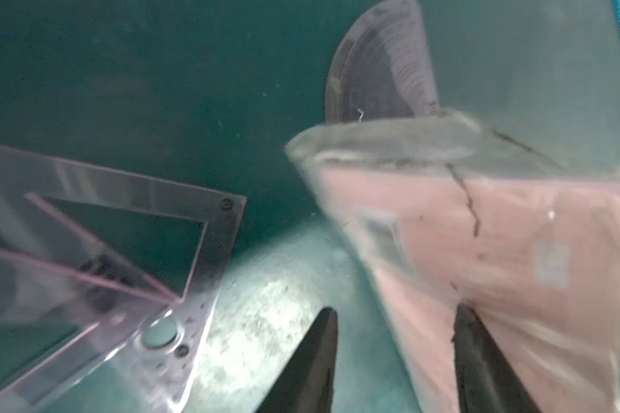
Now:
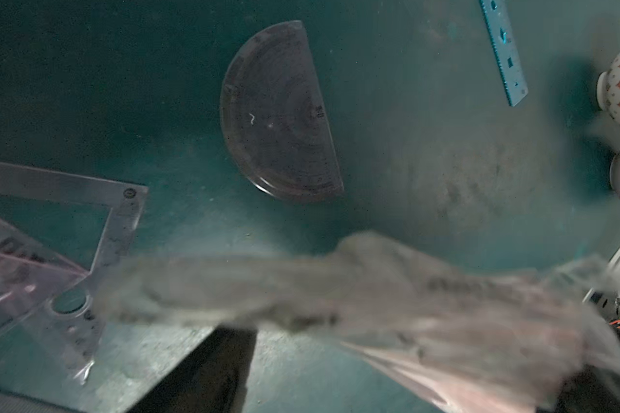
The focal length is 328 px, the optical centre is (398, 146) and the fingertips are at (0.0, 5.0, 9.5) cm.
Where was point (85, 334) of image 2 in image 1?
[175, 375]
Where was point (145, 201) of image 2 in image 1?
[242, 215]
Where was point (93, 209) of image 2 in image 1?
[186, 223]
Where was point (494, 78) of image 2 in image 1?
out of view
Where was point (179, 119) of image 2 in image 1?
[281, 115]
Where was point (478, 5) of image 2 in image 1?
out of view
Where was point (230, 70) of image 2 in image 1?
[338, 55]
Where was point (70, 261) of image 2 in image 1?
[161, 286]
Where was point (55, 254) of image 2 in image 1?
[145, 277]
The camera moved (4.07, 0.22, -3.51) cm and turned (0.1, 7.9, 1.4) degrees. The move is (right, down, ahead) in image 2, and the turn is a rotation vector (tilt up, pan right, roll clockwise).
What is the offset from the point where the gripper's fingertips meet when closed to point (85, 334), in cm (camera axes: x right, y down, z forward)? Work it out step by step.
Match in image 1: (175, 375)
Lens distortion: small
With the camera's turn undone = (175, 375) rotated by (-0.1, -7.9, -1.4) degrees = (108, 408)
Disparity in y = 408 − 334 = 74 px
Pixels from centre = 408 − 146 = 262 px
Depth = (focal length × move down − pixels from centre × move ahead) / disparity = (328 × 0.22 − 262 × (-3.51)) / 74 = (72.16 − (-919.62)) / 74 = 991.78 / 74 = 13.4 cm
Right of the camera ≈ -12.9 cm
Down from the camera ≈ 7.3 cm
Offset = (right, down, depth) − fingertips = (-12.9, 7.3, 13.4) − (0.0, 5.0, 9.5) = (-12.9, 2.3, 3.9) cm
Between the fingers? no
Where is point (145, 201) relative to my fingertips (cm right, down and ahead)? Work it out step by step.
Match in image 1: (242, 215)
Lens distortion: small
With the camera's turn undone = (242, 215) rotated by (-0.1, -7.9, -1.4) degrees = (184, 226)
Disparity in x = 184 − 145 = 39 px
Pixels from centre = 184 − 398 = -214 px
Depth = (focal length × move right − pixels from centre × move ahead) / disparity = (328 × 4.07 − (-214) × (-3.51)) / 39 = (1334.96 − 751.14) / 39 = 583.82 / 39 = 15.0 cm
Right of the camera = (x − centre x) × depth / focal length = (145 − 398) × 15.0 / 328 = -11.6 cm
Down from the camera = (y − centre y) × depth / focal length = (201 − 146) × 15.0 / 328 = 2.5 cm
Offset = (right, down, depth) − fingertips = (-11.6, 2.5, 15.0) − (0.0, 5.0, 9.5) = (-11.6, -2.5, 5.5) cm
Between the fingers? no
